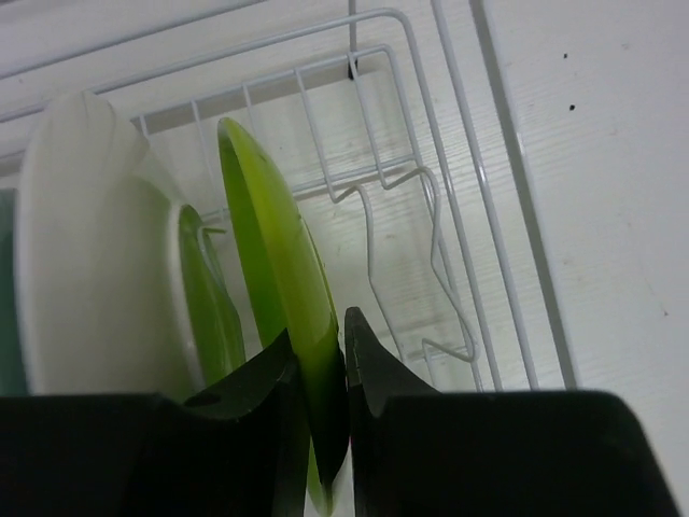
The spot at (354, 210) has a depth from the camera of 0.254m.
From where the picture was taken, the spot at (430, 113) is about 0.250m away.
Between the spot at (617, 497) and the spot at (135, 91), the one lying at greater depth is the spot at (135, 91).
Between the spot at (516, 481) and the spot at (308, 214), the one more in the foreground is the spot at (516, 481).
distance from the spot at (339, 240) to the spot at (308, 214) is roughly 0.024m
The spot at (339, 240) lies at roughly 0.255m from the camera.
